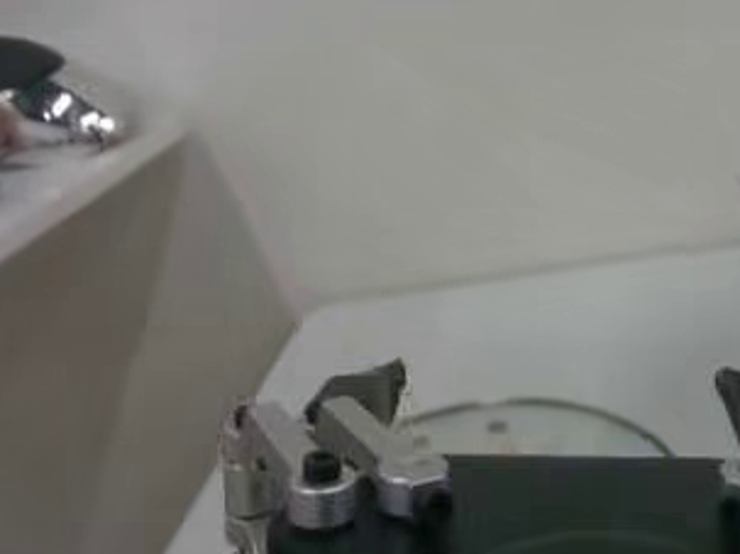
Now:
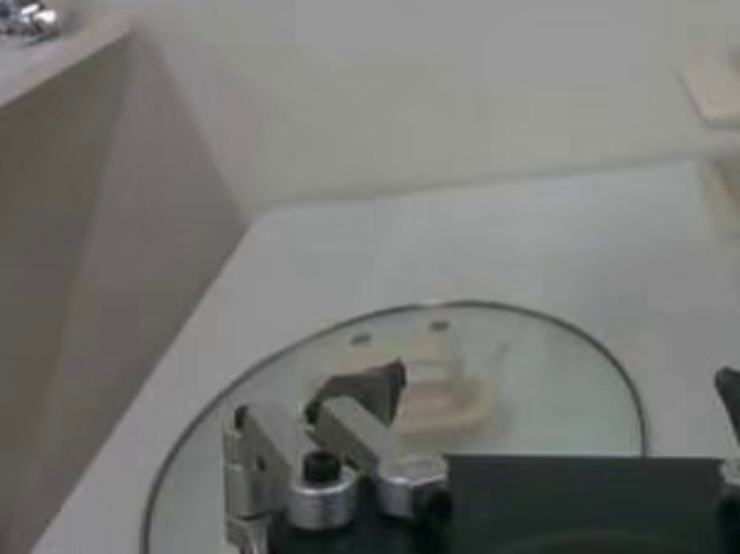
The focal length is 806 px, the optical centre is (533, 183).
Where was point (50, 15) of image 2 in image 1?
[109, 124]
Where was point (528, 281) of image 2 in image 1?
[583, 376]
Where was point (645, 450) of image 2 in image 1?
out of view
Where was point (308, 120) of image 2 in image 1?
[356, 215]
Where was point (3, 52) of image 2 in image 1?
[66, 162]
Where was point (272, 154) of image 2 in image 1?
[320, 250]
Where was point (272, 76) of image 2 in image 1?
[320, 174]
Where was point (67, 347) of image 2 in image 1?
[117, 447]
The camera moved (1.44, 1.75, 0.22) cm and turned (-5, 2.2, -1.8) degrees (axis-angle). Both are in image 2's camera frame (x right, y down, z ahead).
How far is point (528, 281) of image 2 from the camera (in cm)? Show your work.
In image 1: (583, 376)
Lens distortion: small
With the camera's turn undone = (583, 376) rotated by (5, -2.2, 1.8) degrees = (547, 304)
Parallax in y = 304 - 281 = 23 px
Pixels from centre = 304 - 183 = 121 px
Depth = (focal length × move down - pixels from centre × move ahead) / parallax = (806 × 1.75 - 121 × 0.22) / 23 = (1410.5 - 26.62) / 23 = 1383.88 / 23 = 60.2 cm
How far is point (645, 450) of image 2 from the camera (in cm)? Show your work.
In image 1: out of view, so can't triangulate
Estimated depth ≈ 44.4 cm
